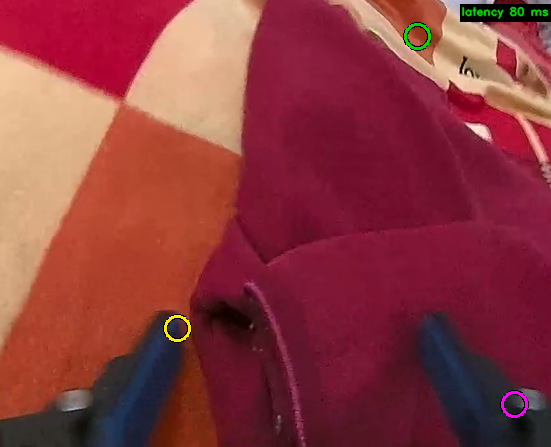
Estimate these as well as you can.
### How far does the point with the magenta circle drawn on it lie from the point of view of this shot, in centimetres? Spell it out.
seven centimetres

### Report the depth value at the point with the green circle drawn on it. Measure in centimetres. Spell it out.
forty centimetres

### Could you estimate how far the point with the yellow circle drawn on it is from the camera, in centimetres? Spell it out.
eleven centimetres

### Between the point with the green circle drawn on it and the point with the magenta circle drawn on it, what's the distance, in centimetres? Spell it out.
forty-three centimetres

